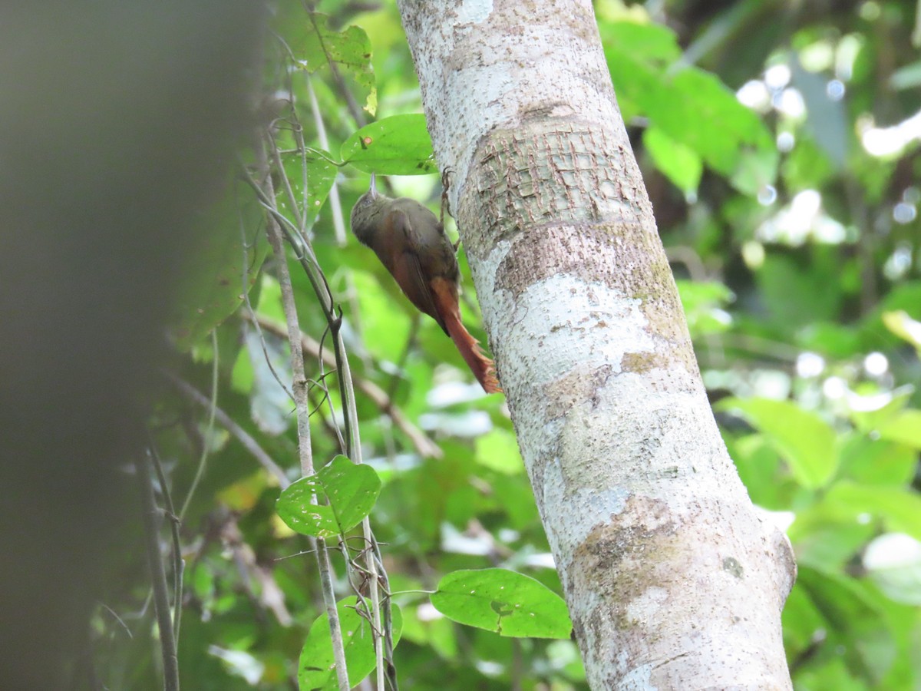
(1) Determine whether the bird at column 420, row 267 is narrower than 1 inch.
Solution: No.
(2) The green leaf at column 689, row 107: how wide?
Solution: 2.4 inches.
(3) What is the maximum extent of the bird at column 420, row 267?
Solution: 6.6 inches.
